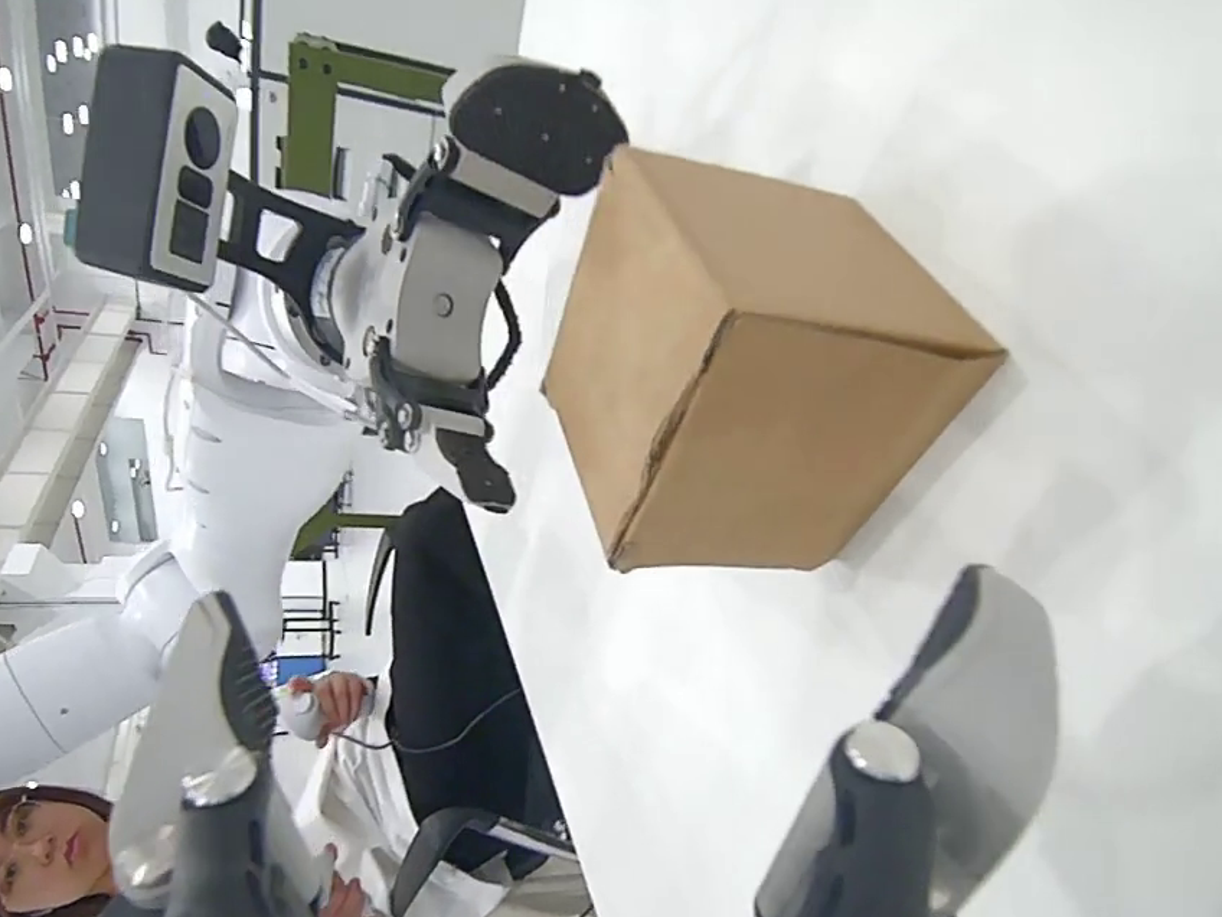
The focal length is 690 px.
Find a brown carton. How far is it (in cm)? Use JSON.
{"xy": [757, 361], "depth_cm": 15.0}
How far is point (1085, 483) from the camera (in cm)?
14.9
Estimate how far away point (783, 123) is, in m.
0.242
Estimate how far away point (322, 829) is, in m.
0.881
